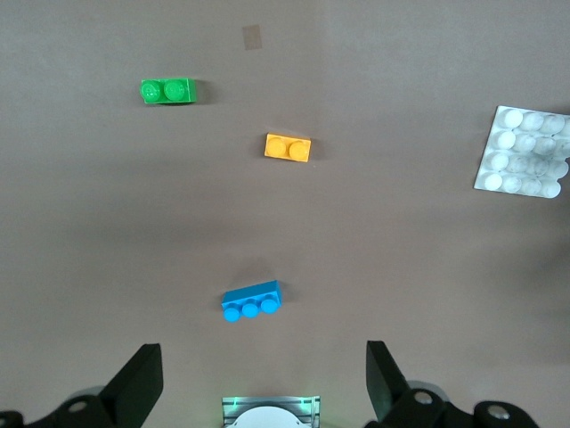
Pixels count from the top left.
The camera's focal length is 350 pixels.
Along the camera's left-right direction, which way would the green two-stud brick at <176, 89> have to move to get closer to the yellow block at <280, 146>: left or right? Right.
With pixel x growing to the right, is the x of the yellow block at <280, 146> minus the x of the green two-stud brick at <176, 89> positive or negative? Positive.
